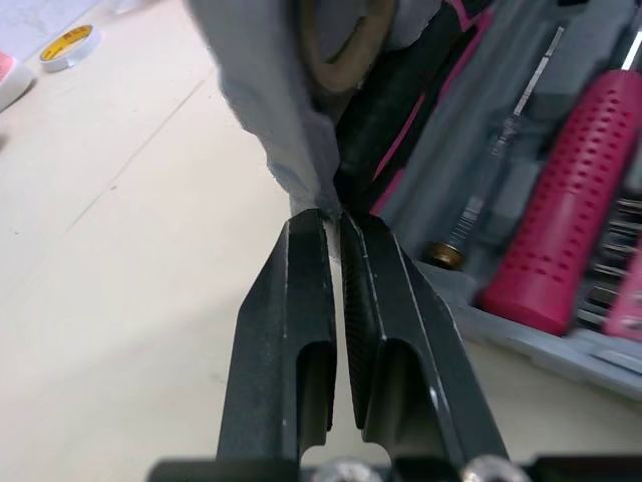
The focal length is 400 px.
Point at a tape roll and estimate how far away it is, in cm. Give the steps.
Pixel: (65, 59)
Edges: (43, 68), (96, 29)
Apparent size = √((96 - 43)² + (68 - 29)²) = 66 px
True size ≈ 8.8 cm
Distance = focal length × true size / apparent size = 400 × 8.8 / 66 = 53.3 cm
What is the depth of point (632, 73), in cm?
14.4
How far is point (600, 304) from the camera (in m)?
0.110
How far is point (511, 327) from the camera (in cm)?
10.9
